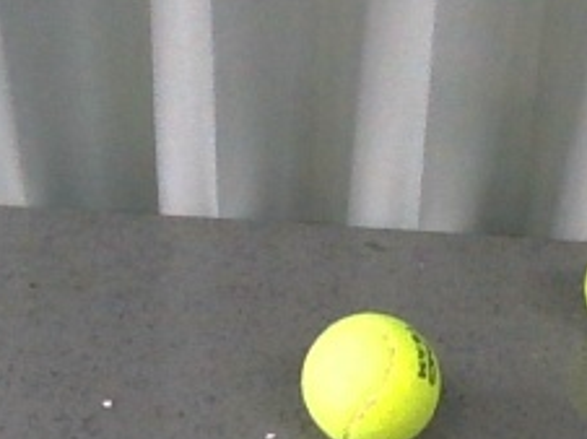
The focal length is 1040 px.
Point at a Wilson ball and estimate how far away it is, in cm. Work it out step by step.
Pixel: (370, 380)
Edges: (321, 333), (420, 432)
Span in the image = sqrt((420 - 321)**2 + (432 - 333)**2) = 140 px
Actual span ~ 6.6 cm
Distance = focal length * actual span / span in the image = 1040 * 6.6 / 140 = 49.0 cm
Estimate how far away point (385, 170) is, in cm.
68.6
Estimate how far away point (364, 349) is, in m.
0.486
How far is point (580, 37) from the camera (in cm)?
64.4
